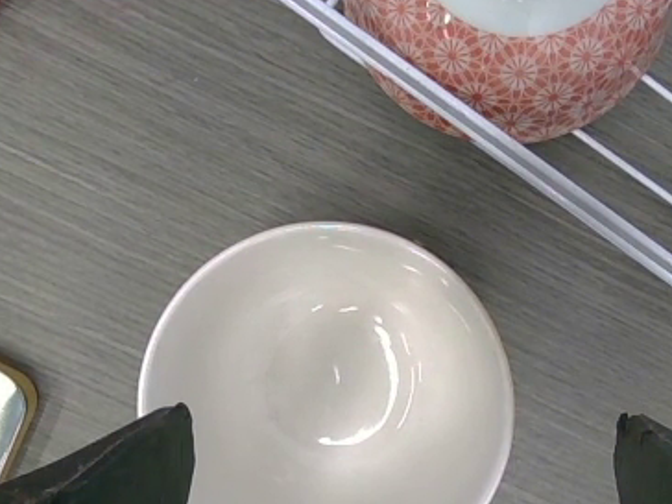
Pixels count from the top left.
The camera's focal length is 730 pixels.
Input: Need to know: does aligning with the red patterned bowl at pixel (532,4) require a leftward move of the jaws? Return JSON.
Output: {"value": false}
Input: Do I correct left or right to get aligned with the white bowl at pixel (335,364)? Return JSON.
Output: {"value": "left"}
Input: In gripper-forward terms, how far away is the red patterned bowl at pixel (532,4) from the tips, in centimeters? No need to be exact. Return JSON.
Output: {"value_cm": 12}
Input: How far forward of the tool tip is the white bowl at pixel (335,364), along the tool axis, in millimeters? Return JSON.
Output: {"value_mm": 89}
